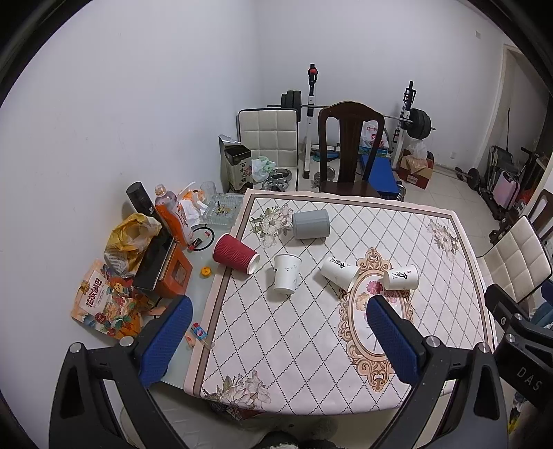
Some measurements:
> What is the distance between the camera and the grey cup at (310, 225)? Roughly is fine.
60 cm
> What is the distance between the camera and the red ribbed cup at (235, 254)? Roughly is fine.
55 cm
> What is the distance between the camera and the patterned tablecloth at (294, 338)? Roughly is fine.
47 cm
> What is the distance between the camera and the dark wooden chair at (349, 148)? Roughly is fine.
122 cm
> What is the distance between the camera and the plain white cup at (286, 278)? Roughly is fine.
51 cm
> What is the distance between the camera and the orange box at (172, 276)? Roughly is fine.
50 cm
